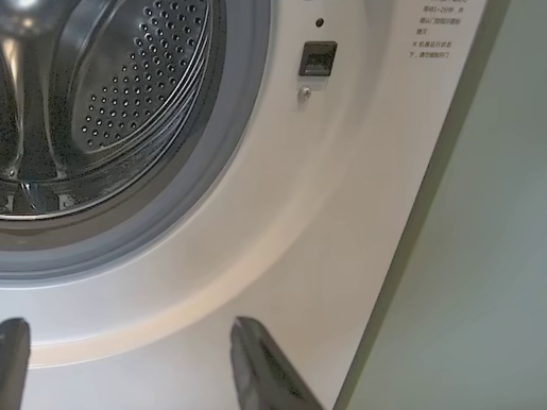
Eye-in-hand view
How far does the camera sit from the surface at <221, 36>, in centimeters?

35.1

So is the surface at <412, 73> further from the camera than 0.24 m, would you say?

Yes.

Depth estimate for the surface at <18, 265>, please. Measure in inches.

14.8

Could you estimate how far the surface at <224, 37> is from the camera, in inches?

13.7

